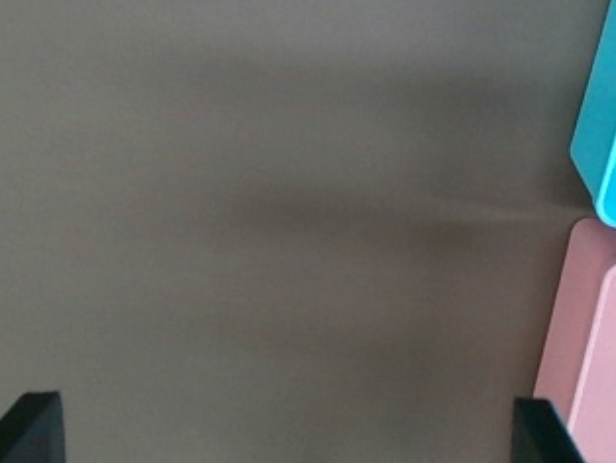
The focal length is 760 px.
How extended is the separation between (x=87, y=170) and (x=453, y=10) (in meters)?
0.282

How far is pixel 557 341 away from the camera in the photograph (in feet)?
1.774

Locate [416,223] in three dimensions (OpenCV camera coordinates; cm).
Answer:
(7.9, -0.7, 55.2)

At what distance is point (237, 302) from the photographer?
58.6cm

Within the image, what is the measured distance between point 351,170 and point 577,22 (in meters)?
0.185

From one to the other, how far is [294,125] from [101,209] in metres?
0.156

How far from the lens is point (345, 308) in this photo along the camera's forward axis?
1.908ft

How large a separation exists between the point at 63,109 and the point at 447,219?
0.931 feet

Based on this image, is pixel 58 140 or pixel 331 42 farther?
pixel 58 140

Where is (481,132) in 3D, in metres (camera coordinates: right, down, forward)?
(0.121, -0.069, 0.524)

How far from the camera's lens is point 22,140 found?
549 mm

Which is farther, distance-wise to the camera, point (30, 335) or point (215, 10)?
point (30, 335)

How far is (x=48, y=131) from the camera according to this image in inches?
21.46

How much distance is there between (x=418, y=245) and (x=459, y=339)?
83mm

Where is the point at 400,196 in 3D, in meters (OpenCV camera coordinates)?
(0.067, -0.026, 0.545)

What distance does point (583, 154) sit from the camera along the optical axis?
482 millimetres

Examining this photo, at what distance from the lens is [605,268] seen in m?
0.461

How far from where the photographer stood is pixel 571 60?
1.640 feet

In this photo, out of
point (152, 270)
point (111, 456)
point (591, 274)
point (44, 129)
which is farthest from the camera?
point (111, 456)

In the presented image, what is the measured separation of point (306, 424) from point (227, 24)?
1.040 ft

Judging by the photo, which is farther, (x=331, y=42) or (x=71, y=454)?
(x=71, y=454)

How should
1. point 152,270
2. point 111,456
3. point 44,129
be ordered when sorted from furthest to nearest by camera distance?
point 111,456 > point 152,270 > point 44,129

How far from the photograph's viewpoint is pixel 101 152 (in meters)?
0.549
